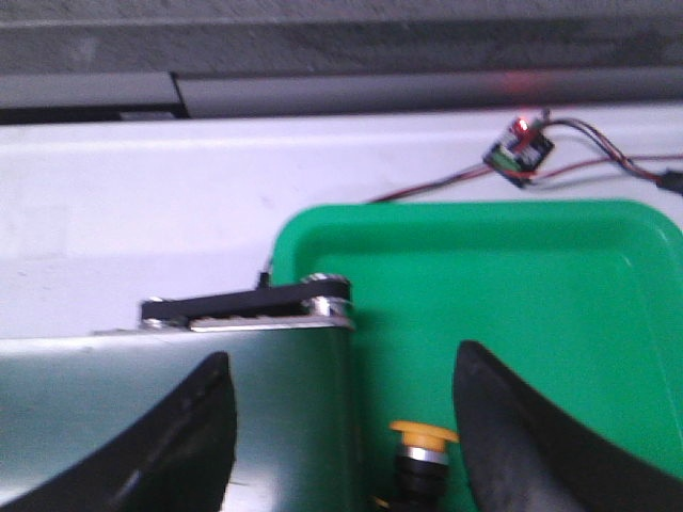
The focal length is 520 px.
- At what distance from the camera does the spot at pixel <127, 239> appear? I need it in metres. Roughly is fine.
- 0.35 m
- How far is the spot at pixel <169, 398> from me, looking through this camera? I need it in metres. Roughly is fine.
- 0.09 m
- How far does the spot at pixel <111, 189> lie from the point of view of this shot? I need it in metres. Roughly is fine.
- 0.37 m
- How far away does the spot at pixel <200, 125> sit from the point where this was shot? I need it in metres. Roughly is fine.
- 0.40 m
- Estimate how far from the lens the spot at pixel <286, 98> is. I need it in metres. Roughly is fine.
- 0.40 m
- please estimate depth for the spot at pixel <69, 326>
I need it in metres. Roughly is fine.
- 0.32 m
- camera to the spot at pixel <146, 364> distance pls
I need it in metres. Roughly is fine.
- 0.25 m
